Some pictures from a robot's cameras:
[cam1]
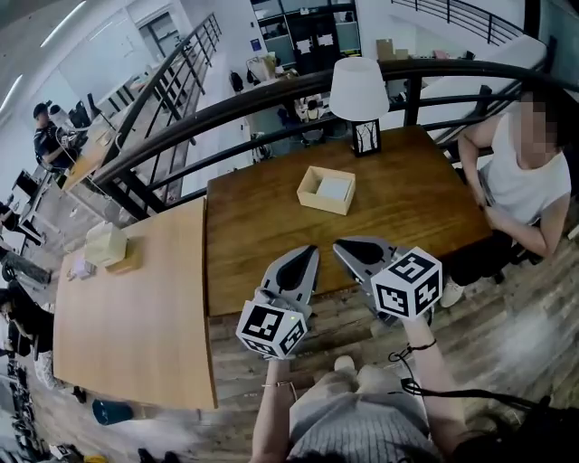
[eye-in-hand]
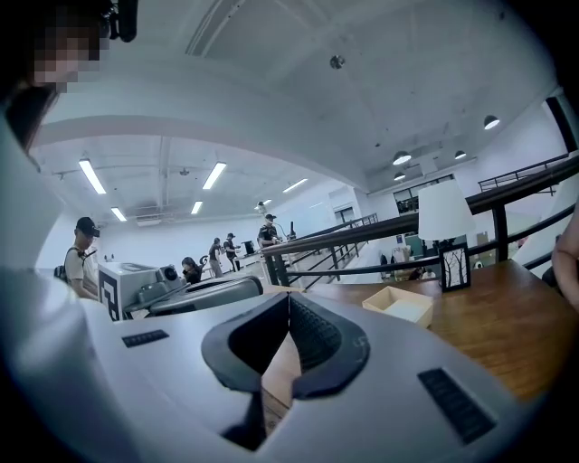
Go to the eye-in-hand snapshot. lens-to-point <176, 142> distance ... 6.5 feet
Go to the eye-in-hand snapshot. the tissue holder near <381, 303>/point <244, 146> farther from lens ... point <244, 146>
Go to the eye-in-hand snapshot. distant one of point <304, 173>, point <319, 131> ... point <304, 173>
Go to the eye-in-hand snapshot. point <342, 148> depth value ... 10.5 feet
